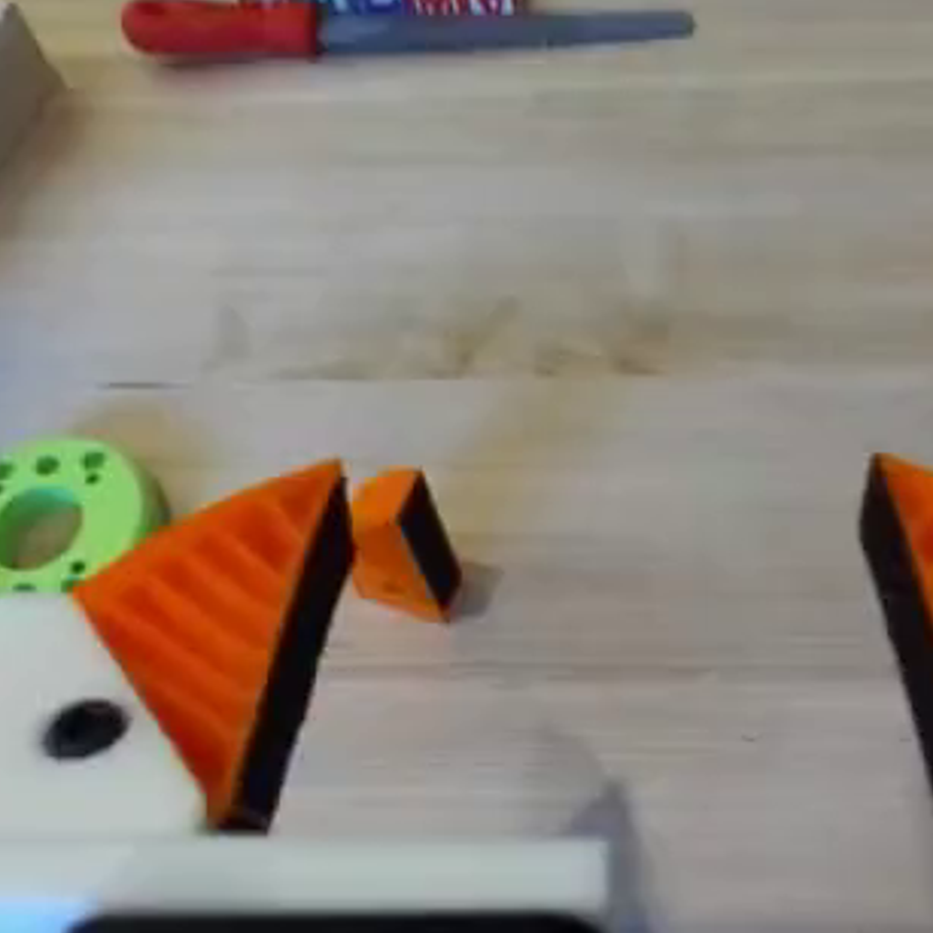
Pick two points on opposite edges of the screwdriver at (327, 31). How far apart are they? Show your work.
Real size ≈ 28.0 cm
Endpoints: (122, 26), (645, 41)
Apparent size = sqrt((645 - 122)^2 + (41 - 26)^2) = 523 px
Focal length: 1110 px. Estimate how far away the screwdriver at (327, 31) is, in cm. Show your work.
Depth = focal length * real size / apparent size = 1110 * 28.0 / 523 = 59.4 cm
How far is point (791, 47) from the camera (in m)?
0.59
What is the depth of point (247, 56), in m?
0.62
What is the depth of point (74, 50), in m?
0.63
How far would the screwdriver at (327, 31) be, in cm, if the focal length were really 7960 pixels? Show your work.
Depth = focal length * real size / apparent size = 7960 * 28.0 / 523 = 426.2 cm
